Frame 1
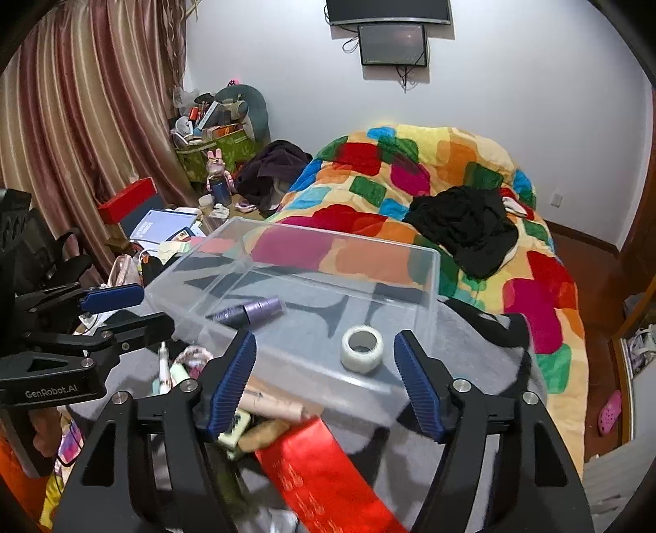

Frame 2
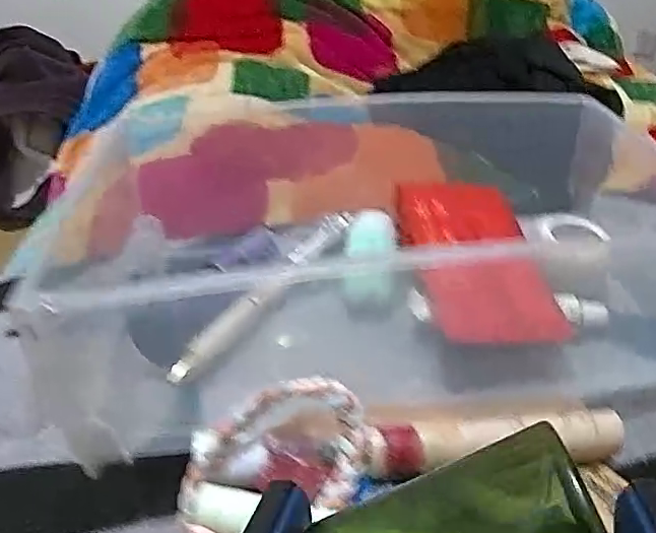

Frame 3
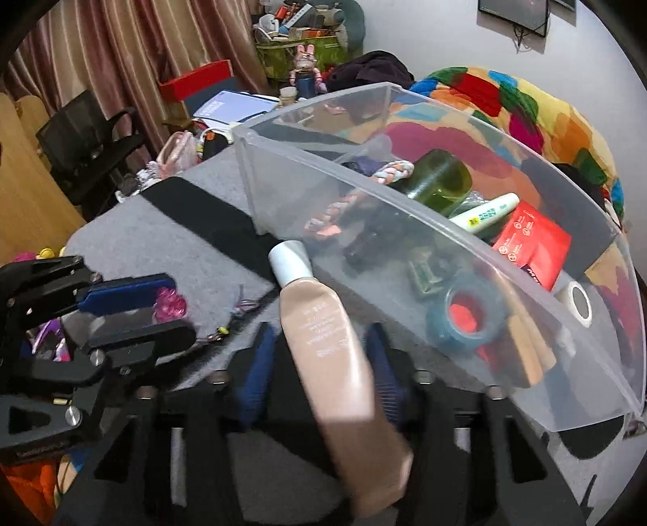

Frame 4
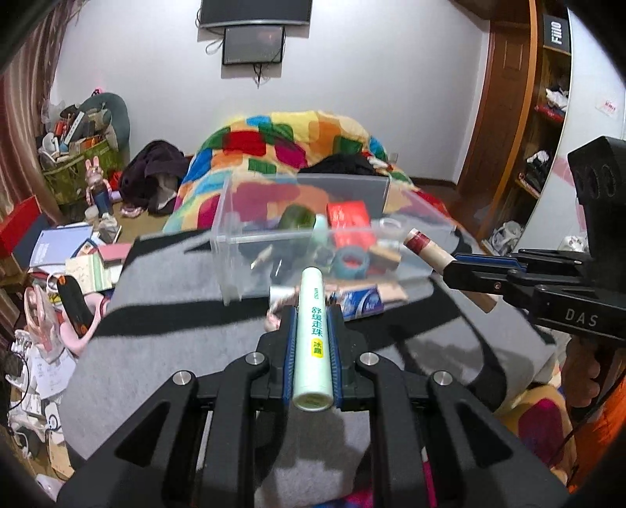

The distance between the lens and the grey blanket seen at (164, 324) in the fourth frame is 18.5 centimeters.
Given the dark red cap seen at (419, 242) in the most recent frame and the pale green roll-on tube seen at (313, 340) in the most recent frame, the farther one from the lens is the dark red cap.
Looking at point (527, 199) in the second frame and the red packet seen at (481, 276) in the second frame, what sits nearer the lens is the red packet seen at (481, 276) in the second frame.
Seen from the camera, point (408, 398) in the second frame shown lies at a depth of 21.3 centimeters.
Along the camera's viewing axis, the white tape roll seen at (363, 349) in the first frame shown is 22.7 centimeters out.
